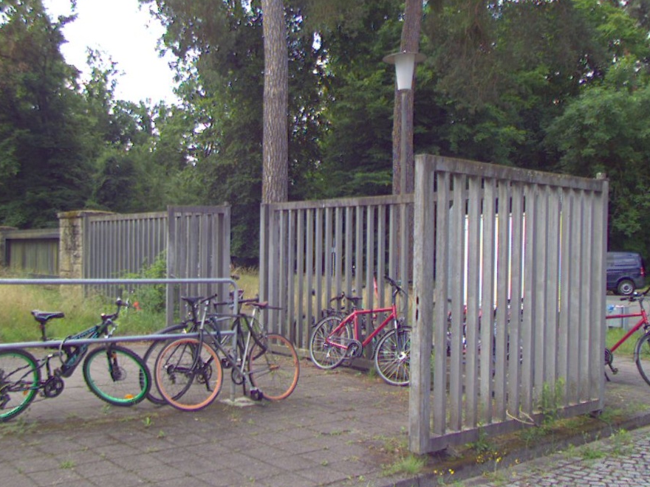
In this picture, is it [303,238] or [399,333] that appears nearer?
[399,333]

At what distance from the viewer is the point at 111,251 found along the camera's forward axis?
1447 centimetres

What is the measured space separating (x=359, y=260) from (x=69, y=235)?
8.71 meters

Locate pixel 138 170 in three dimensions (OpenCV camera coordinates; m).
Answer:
(-12.17, -4.61, 46.95)

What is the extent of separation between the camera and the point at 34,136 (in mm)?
47005

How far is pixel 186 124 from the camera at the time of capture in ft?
216

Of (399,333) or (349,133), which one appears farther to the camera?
(349,133)

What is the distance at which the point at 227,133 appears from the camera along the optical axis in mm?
42764

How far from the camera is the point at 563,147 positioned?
4083 cm

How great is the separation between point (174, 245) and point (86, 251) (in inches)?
192

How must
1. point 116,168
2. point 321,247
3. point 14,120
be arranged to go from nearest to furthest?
point 321,247
point 116,168
point 14,120

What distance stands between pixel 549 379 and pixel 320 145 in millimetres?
38428

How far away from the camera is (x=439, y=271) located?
5.50 meters

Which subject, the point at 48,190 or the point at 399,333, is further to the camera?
the point at 48,190

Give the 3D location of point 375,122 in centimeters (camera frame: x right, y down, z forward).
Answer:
(270, -643, 4105)

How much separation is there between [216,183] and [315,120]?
7670mm

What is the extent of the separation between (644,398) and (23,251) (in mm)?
16130

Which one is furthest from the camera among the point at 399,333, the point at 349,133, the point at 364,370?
the point at 349,133

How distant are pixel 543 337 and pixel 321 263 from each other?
407 cm

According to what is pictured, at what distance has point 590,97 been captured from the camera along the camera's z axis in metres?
40.5

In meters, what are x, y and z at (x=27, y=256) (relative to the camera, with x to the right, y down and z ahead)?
(-7.97, 0.32, 19.01)

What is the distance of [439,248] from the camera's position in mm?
5507

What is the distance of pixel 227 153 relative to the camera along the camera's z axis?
40.6m
